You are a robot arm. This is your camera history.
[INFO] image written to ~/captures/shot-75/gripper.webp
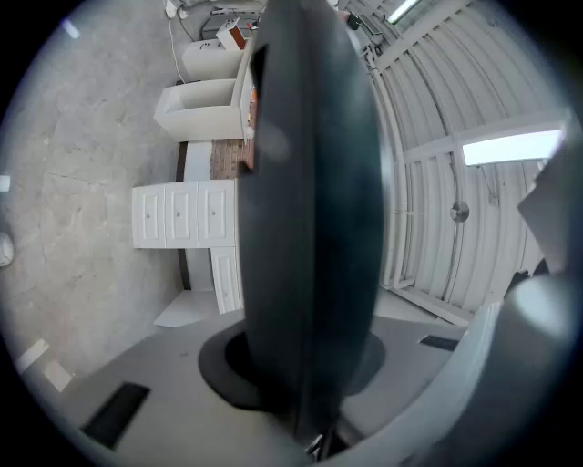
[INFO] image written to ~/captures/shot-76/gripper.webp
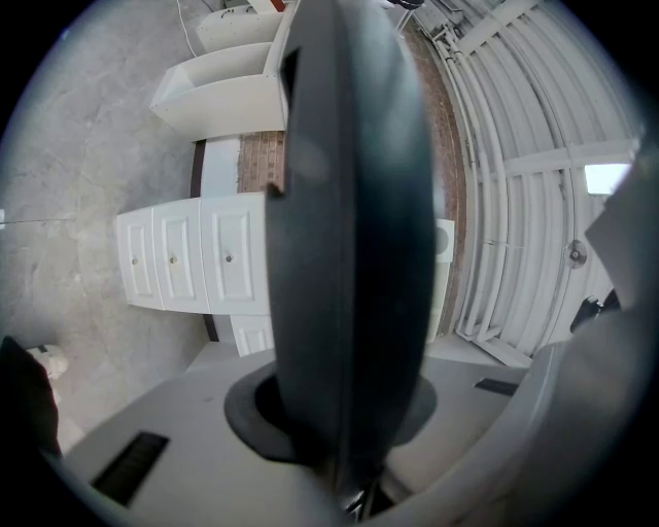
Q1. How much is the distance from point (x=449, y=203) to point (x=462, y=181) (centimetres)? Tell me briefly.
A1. Best guess: 37.8 cm.

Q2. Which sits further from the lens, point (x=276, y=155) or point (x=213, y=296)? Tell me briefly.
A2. Point (x=276, y=155), by depth.

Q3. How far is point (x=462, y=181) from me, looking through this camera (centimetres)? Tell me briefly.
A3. Estimated at 121.8 cm.

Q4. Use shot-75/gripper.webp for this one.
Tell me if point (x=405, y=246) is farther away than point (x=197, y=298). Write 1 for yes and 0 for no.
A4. 1

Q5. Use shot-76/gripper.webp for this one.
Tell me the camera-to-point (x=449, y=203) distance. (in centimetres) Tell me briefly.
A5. Point (x=449, y=203) sits about 121.4 cm away.

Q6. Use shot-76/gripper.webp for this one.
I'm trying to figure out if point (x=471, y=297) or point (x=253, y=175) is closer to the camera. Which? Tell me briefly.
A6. Point (x=253, y=175), it seems.

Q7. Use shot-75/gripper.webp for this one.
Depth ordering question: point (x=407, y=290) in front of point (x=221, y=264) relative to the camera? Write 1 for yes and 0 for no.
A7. 0

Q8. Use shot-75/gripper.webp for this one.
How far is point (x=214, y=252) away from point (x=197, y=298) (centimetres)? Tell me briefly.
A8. Roughly 83.7 cm.

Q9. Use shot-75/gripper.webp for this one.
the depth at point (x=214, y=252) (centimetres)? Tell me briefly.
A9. That's 72.0 cm.

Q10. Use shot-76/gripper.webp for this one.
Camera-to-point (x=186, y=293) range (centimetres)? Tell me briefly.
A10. The camera is 42.3 cm from point (x=186, y=293).

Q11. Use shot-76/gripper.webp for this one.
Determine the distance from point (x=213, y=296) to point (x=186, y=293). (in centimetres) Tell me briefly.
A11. Estimated: 11.6 cm.

